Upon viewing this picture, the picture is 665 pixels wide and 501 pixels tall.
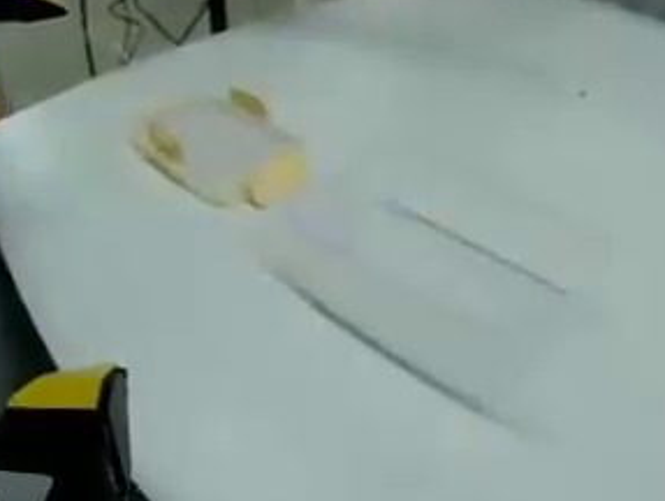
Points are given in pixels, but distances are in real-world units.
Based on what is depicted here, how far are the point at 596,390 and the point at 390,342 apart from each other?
123mm

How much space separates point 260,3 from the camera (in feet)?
10.602

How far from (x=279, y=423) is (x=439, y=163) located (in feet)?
0.868

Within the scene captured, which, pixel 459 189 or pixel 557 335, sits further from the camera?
pixel 459 189

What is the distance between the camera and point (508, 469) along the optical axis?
0.714 ft

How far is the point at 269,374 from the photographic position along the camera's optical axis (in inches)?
10.55

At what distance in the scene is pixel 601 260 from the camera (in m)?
0.317

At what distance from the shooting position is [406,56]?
23.60 inches

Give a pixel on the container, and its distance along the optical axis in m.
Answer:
(223,149), 0.430 m

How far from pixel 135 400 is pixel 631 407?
0.903 ft

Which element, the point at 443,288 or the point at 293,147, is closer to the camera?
the point at 443,288

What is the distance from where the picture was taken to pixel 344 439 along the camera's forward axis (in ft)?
0.780

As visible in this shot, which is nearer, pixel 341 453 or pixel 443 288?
pixel 341 453

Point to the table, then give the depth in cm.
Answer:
(612, 249), 32.4 cm

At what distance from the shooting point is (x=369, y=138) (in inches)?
17.54

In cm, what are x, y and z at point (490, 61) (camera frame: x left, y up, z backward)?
(-20.7, 24.8, -59.0)

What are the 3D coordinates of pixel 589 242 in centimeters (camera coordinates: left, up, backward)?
(-19.1, 0.1, -33.2)

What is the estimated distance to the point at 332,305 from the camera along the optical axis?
0.997 ft

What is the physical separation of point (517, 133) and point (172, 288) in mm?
349
